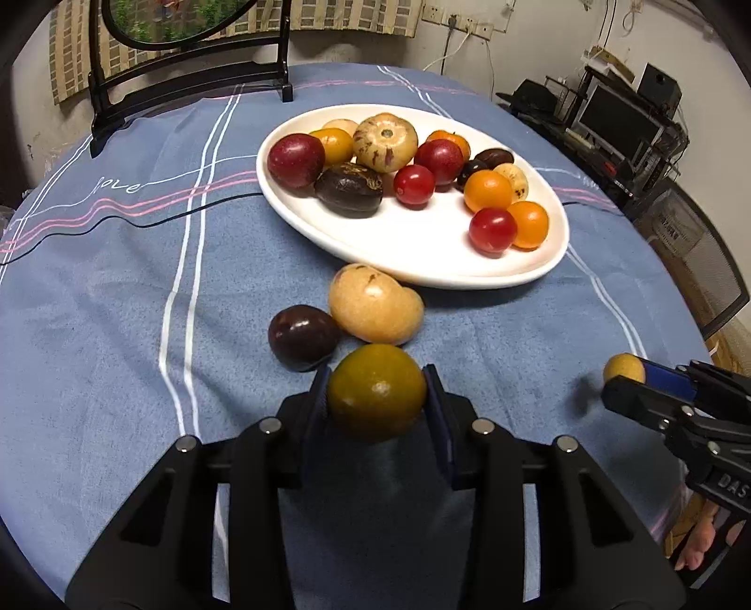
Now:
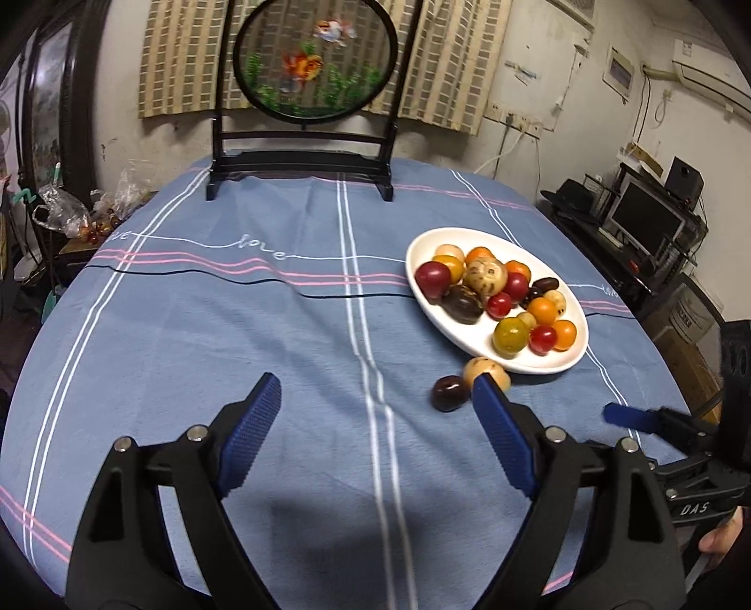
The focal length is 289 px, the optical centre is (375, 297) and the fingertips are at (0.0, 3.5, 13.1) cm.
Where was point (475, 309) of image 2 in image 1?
[363, 191]
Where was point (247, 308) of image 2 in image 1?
[71, 261]
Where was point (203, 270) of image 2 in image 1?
[55, 232]
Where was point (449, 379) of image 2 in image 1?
[289, 314]
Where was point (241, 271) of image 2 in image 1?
[87, 220]
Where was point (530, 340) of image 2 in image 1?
[470, 233]
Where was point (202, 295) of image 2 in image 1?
[46, 260]
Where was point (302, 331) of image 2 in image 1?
[108, 273]
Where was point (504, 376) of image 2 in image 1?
[402, 298]
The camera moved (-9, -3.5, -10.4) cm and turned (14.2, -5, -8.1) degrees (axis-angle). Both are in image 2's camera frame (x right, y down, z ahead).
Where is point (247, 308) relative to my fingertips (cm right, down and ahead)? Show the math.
Match in image 1: (71, 261)
Lens distortion: too large to triangulate
Depth ≈ 25.7 cm
Right of the camera ≈ -12.2 cm
Down from the camera ≈ 1.1 cm
From the fingertips = (right, down, depth) - fingertips = (-12.2, 1.1, 25.7) - (0.0, 3.5, 13.1) = (-12.2, -2.4, 12.6) cm
Between the fingers? no
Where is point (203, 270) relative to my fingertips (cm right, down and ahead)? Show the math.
Match in image 1: (55, 232)
Lens distortion: too large to triangulate
Depth ≈ 28.3 cm
Right of the camera ≈ -19.4 cm
Down from the camera ≈ -3.0 cm
From the fingertips = (right, down, depth) - fingertips = (-19.4, -3.0, 28.3) - (0.0, 3.5, 13.1) = (-19.4, -6.5, 15.2) cm
Between the fingers? no
